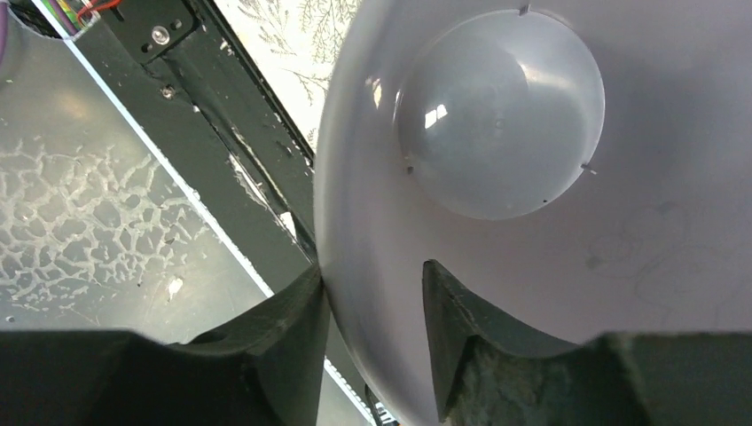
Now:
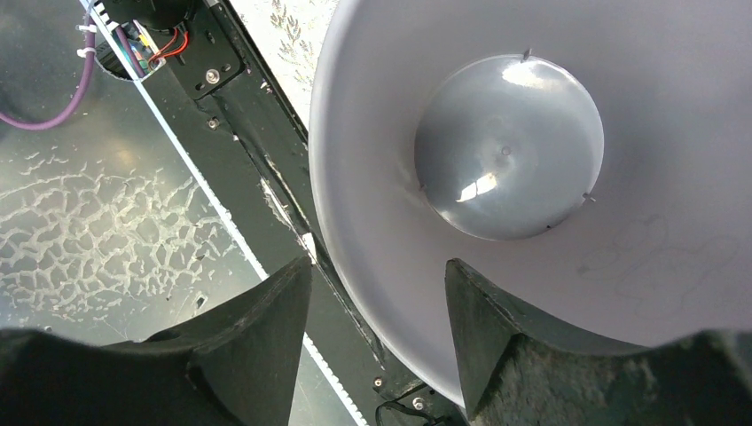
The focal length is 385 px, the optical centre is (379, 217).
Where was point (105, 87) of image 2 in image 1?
[28, 47]
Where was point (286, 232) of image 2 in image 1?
[263, 213]
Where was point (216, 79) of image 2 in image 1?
[166, 39]
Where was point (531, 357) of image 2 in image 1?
on the gripper
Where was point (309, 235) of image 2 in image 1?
[288, 214]
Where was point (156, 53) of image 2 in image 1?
[87, 5]
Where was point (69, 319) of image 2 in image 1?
[32, 308]
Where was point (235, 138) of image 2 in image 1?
[195, 108]
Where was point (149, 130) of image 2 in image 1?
[92, 100]
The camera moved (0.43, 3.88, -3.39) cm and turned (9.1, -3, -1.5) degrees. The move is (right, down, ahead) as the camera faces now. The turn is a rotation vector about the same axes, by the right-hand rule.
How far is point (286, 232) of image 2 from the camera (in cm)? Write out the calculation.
In image 1: (263, 213)
Lens distortion: small
With the camera's turn undone = (263, 213) rotated by (-9.1, 3, 1.5) degrees = (283, 271)
Disparity in y = 271 - 232 = 39 px
Pixels from centre = 271 - 217 = 54 px
Depth = (focal length * move down - pixels from centre * move ahead) / disparity = (385 * 3.88 - 54 * (-3.39)) / 39 = (1493.8 - (-183.06)) / 39 = 1676.86 / 39 = 43.0 cm
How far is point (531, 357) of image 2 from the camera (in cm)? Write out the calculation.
In image 1: it moves with the camera, so can't triangulate
Depth by eye: about 6.7 cm
